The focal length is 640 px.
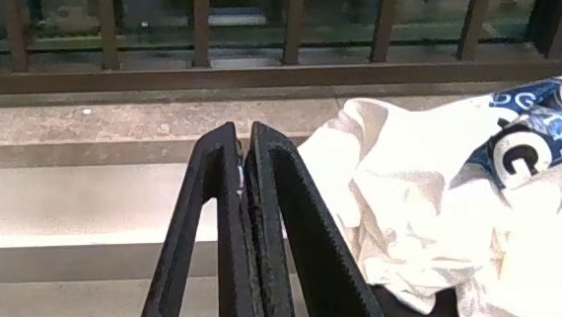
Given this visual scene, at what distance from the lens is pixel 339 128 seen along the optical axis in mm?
638

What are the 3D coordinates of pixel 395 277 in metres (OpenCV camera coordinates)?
(0.094, 0.102, 0.572)

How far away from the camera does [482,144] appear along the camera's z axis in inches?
21.44

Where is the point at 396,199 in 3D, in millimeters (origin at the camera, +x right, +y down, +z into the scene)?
(92, 34, 556)

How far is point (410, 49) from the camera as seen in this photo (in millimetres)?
958

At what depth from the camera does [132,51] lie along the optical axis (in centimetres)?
88.6

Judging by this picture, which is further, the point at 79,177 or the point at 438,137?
the point at 79,177

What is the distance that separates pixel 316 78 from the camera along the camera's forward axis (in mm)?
917

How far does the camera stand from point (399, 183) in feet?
1.815

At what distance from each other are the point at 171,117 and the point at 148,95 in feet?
0.162

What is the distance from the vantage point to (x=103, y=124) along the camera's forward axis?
84.1 centimetres

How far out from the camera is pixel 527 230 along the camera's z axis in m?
0.561

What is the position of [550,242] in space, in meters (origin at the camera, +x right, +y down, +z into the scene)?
(0.214, 0.068, 0.562)

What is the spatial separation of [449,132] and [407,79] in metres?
0.411

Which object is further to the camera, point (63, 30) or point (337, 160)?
point (63, 30)

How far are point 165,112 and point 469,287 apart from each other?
46.6 centimetres

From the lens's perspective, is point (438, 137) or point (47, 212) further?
point (47, 212)

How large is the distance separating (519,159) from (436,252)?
100 mm

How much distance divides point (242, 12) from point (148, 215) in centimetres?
31.5

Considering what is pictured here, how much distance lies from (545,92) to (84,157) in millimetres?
536

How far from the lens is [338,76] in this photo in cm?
92.2
